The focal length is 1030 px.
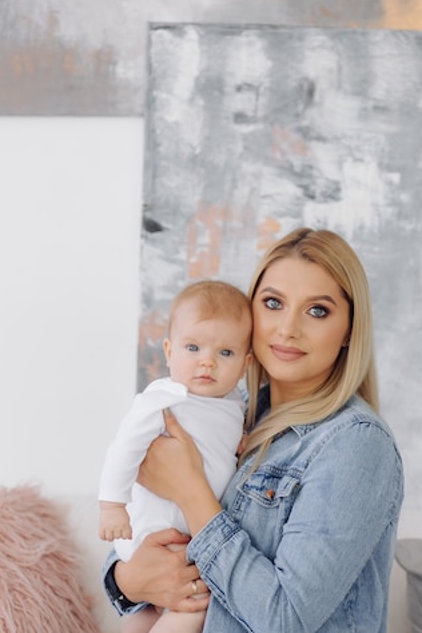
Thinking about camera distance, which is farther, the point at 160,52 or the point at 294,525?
the point at 160,52

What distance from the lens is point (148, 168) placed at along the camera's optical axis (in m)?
2.73

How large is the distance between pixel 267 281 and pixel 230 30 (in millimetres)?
1074

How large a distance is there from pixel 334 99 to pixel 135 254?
2.17 feet

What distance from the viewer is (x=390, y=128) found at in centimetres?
268

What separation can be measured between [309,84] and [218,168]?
0.32 meters

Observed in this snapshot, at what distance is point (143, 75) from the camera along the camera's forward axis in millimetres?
2735

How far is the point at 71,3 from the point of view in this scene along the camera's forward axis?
8.97ft

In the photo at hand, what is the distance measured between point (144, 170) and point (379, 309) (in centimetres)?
72

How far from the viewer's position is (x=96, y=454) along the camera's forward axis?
9.29 ft

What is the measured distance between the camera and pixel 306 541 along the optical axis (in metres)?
1.62

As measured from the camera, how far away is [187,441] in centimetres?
179

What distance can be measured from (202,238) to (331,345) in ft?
3.22

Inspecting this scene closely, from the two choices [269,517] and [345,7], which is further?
[345,7]

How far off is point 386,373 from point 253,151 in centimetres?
68

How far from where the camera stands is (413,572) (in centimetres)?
214

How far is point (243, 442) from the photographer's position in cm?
189

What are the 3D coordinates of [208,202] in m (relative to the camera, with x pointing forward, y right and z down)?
(2.73, -0.01, -0.30)

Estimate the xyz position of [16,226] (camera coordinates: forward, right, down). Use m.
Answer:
(2.81, -0.53, -0.25)

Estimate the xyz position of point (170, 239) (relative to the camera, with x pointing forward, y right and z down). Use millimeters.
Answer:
(2744, -108, -204)
